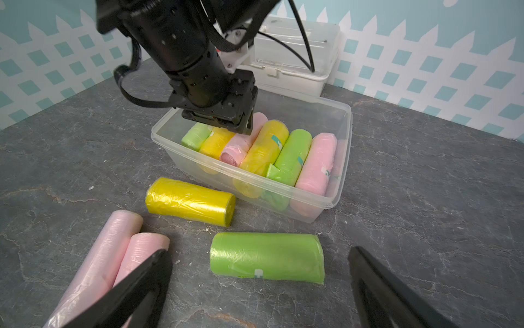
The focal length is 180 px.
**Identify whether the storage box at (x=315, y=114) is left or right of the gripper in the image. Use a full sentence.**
From the hand's current position, the storage box at (x=315, y=114) is to the right.

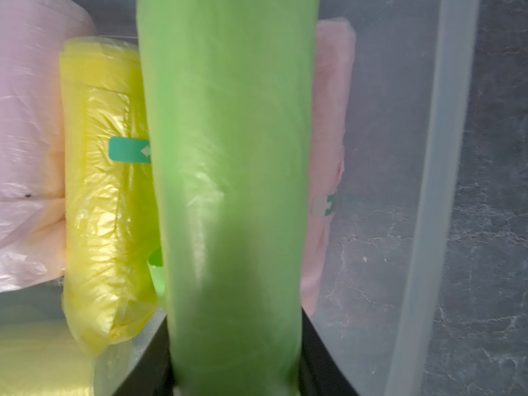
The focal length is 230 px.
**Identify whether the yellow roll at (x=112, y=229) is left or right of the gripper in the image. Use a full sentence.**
From the hand's current position, the yellow roll at (x=112, y=229) is to the left.

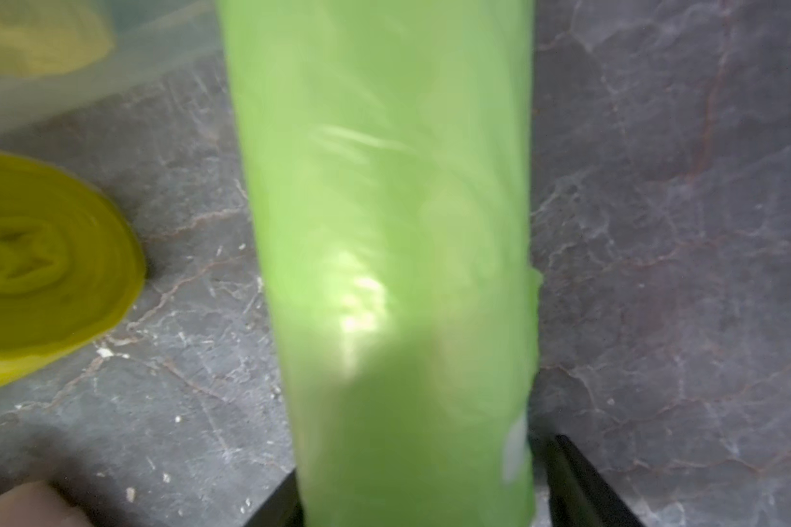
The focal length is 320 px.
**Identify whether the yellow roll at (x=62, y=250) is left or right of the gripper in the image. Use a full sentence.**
From the hand's current position, the yellow roll at (x=62, y=250) is to the left.

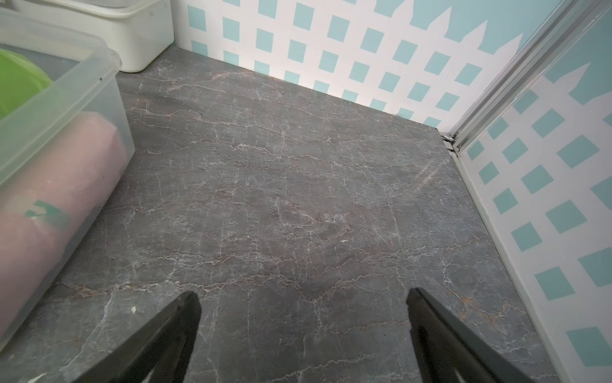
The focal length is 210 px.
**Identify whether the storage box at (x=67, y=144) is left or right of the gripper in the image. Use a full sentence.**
From the hand's current position, the storage box at (x=67, y=144) is to the left.

